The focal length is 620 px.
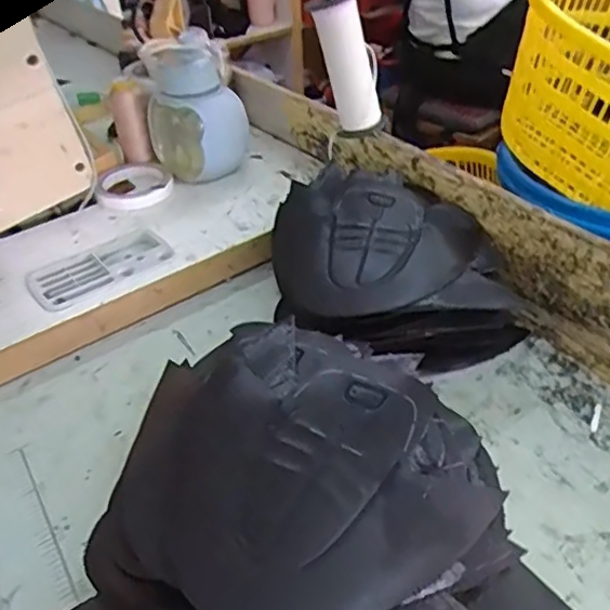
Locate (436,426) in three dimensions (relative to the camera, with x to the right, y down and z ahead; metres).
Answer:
(0.084, 0.078, 0.400)

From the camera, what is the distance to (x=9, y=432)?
54.2 centimetres

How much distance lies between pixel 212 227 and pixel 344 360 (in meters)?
0.308

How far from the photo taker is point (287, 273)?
0.637m

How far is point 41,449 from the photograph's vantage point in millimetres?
527

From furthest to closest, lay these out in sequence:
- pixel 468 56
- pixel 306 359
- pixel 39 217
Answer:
pixel 468 56 → pixel 39 217 → pixel 306 359

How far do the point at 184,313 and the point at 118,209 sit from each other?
164mm

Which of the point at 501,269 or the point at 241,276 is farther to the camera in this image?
the point at 241,276

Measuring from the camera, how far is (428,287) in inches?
22.21

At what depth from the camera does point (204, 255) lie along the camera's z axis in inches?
26.31

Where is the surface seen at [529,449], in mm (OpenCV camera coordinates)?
(181, 117, 504)

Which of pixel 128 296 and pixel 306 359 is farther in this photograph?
pixel 128 296

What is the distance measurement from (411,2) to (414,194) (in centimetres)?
100.1

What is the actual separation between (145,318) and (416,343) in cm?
27.8

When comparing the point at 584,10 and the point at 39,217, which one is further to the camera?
the point at 584,10

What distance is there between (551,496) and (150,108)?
59.6 centimetres

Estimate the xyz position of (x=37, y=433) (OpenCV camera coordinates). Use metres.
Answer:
(-0.231, 0.111, 0.539)

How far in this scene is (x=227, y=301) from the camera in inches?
26.42

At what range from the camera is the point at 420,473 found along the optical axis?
1.254 feet

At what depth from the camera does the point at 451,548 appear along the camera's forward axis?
0.360m

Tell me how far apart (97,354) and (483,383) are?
0.367 m

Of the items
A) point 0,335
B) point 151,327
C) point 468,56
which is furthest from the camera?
point 468,56

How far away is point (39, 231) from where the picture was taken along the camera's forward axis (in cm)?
70.9
